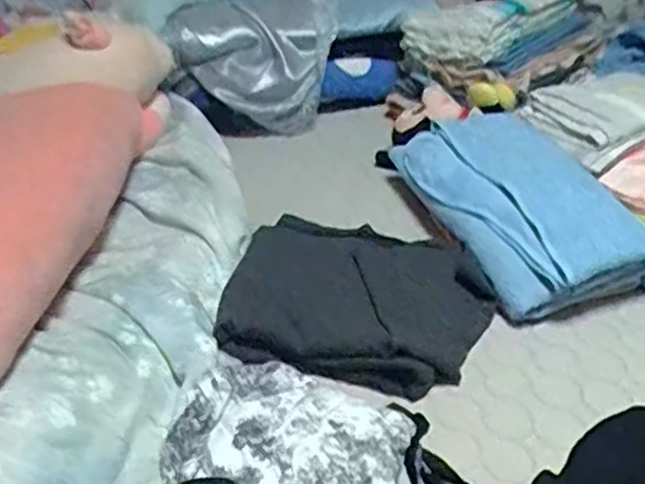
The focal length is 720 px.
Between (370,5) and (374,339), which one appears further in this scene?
(370,5)

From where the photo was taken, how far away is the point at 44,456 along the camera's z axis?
0.642 metres

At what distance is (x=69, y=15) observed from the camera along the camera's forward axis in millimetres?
941

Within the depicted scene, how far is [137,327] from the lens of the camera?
76.5 cm

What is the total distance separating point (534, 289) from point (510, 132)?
255 millimetres

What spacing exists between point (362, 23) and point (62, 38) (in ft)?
1.570

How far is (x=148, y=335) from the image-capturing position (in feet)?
2.481

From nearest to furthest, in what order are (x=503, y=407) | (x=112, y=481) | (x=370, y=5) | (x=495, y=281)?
(x=112, y=481), (x=503, y=407), (x=495, y=281), (x=370, y=5)

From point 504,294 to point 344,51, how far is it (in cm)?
58.4

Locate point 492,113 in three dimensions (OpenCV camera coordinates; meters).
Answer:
(0.238, -0.180, 1.005)

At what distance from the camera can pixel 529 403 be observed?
73.7 centimetres

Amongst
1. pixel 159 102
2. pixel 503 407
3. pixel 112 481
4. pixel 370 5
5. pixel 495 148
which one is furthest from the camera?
pixel 370 5

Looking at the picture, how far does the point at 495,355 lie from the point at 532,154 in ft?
0.968

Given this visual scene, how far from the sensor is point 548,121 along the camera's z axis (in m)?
1.070

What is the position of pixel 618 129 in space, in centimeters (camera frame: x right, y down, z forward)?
(42.4, -16.1, 101.9)

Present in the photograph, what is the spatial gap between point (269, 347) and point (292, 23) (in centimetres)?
58.6

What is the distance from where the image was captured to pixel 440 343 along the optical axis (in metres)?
0.770

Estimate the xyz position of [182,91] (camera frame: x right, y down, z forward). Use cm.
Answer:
(-22.5, -24.1, 116.2)

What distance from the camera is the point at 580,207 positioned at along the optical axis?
0.856 m

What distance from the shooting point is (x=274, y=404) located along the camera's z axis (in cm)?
71.0

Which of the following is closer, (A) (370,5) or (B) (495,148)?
(B) (495,148)

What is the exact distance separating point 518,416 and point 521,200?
27.1cm
